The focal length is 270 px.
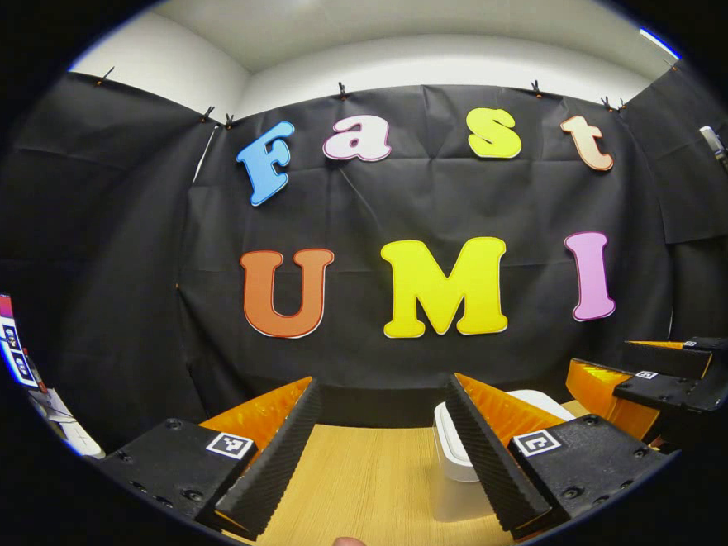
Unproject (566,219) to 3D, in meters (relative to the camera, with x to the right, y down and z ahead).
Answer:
(0.649, -0.198, 0.655)

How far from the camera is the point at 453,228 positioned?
28.90 inches

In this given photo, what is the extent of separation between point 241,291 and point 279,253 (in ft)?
0.675

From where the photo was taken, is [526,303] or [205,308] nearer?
[526,303]

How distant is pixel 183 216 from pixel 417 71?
3.988 feet

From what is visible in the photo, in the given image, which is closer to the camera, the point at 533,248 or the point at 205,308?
the point at 533,248

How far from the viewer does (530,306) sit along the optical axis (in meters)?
0.660

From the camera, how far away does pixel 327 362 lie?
0.773 meters

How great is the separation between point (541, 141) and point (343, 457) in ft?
4.275

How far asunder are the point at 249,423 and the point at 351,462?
61.7cm

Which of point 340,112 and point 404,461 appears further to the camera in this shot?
point 340,112

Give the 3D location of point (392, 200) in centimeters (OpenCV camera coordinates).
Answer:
(8.6, -25.3, 77.9)

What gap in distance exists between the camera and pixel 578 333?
0.629 meters

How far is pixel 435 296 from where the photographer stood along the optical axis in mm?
728

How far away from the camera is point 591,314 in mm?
618

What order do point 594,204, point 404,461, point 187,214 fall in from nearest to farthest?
point 404,461 < point 594,204 < point 187,214

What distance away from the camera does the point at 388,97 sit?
0.841 metres

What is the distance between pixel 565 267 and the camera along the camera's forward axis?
25.37 inches

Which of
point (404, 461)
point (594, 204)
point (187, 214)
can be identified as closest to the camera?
point (404, 461)

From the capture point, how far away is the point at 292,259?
82.7 centimetres

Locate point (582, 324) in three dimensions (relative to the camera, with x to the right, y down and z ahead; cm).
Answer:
(70.1, 19.6, 62.9)

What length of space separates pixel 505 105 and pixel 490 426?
117.9 cm

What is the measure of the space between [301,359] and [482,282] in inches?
24.31
